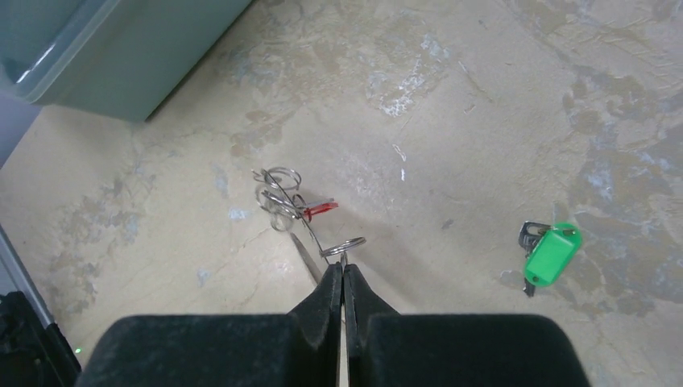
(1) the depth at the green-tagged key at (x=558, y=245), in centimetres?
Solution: Approx. 24 centimetres
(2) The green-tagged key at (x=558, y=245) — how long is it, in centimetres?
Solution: Approx. 5 centimetres
